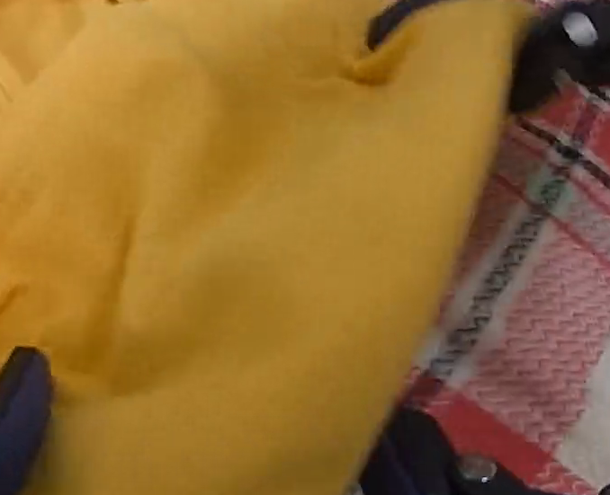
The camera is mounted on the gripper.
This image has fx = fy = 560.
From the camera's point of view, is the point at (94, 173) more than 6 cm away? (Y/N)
Y

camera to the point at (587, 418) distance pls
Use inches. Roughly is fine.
6 in

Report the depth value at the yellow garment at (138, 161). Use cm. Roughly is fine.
13 cm

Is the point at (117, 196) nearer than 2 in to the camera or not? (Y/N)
N

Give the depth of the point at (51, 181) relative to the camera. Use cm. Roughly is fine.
12 cm

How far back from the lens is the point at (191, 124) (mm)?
128 mm

